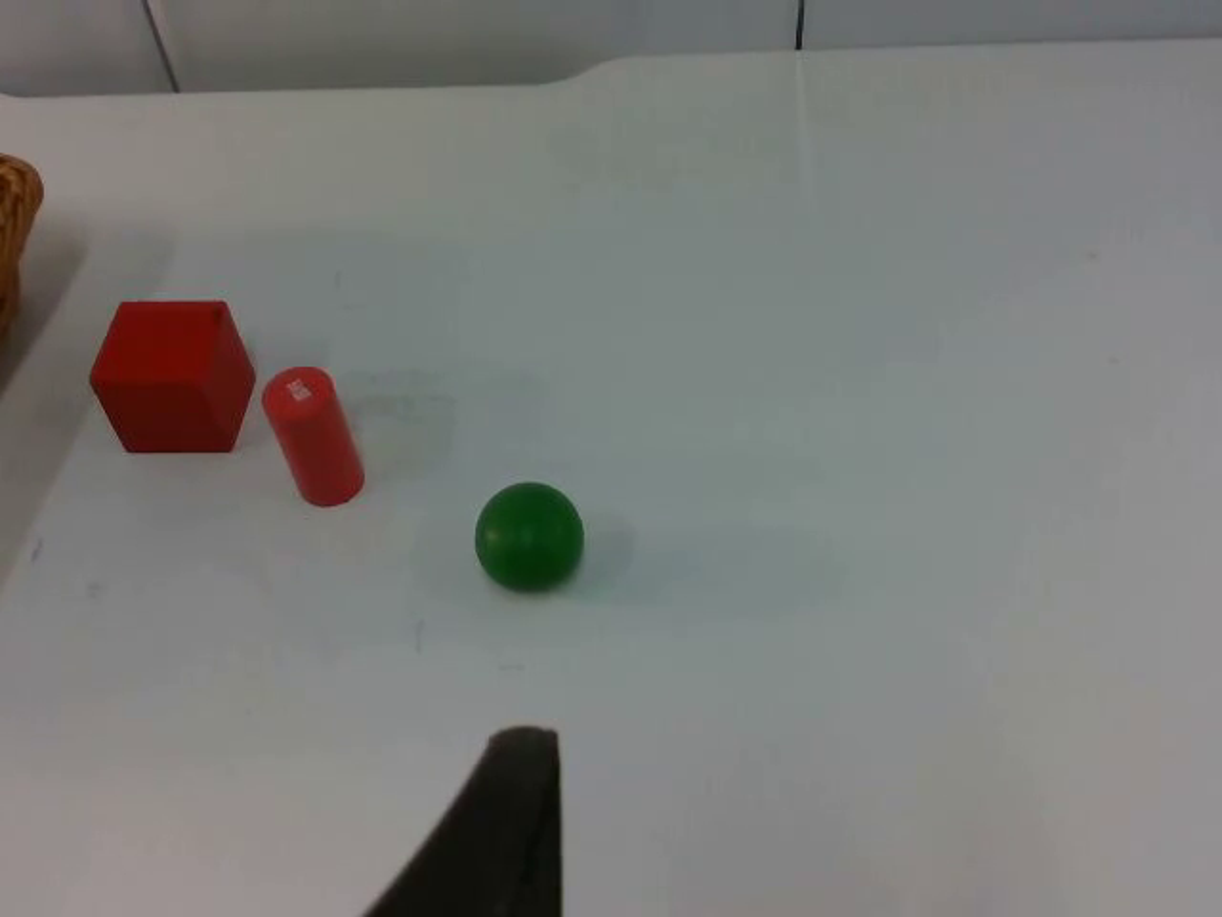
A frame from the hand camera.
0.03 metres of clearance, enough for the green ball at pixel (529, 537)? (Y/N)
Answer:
N
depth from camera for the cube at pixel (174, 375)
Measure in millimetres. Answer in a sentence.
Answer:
From the viewpoint of this photo, the cube at pixel (174, 375) is 492 millimetres away.
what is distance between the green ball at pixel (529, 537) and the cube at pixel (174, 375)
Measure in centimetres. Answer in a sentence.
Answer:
As the crow flies, the green ball at pixel (529, 537) to the cube at pixel (174, 375) is 17.1 centimetres.
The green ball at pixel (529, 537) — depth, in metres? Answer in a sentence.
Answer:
The distance between the lens and the green ball at pixel (529, 537) is 0.448 metres.
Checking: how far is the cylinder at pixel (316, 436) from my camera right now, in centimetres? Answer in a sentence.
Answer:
Measured from the camera, the cylinder at pixel (316, 436) is 47.1 centimetres away.
